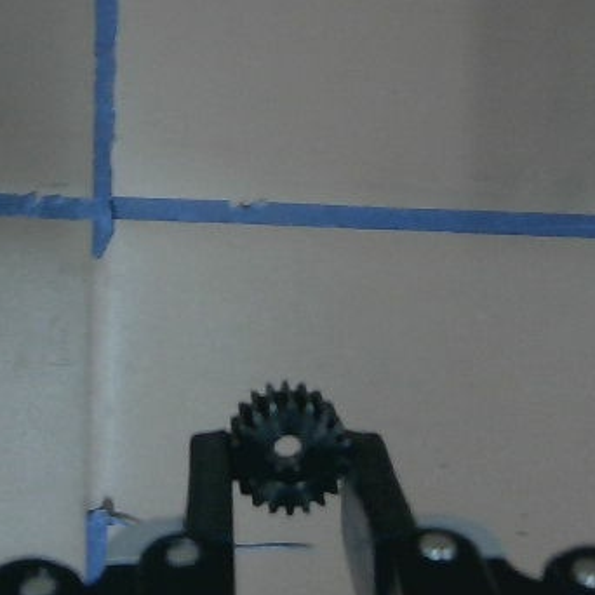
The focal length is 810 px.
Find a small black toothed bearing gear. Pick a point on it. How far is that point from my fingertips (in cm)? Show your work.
Where the fingertips would meet: pixel (285, 484), depth ≈ 16.0 cm
Small black toothed bearing gear: pixel (282, 472), depth ≈ 14.8 cm
Forward = object depth - fingertip depth = 14.8 - 16.0 = -1.2 cm
Right of the fingertips ≈ -0.1 cm
Down from the fingertips ≈ -0.7 cm
Total distance = √(forward² + right² + down²) = √((-1.2)² + (-0.1)² + (-0.7)²) = 1.4 cm
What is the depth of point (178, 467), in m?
0.364
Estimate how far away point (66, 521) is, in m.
0.369
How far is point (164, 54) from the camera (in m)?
0.343
